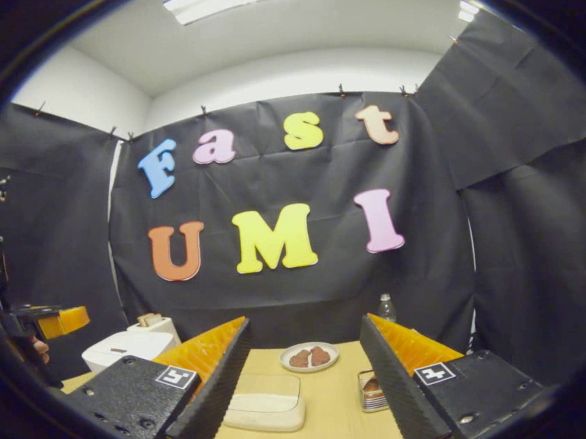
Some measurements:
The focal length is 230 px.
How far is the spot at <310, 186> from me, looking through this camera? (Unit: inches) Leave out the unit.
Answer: 40
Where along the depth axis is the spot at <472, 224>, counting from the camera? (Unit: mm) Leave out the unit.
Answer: 802
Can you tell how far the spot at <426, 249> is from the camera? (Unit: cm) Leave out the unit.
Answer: 88
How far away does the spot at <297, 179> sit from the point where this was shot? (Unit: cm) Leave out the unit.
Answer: 103
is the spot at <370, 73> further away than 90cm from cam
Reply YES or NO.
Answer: YES
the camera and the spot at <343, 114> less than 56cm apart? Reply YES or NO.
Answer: NO
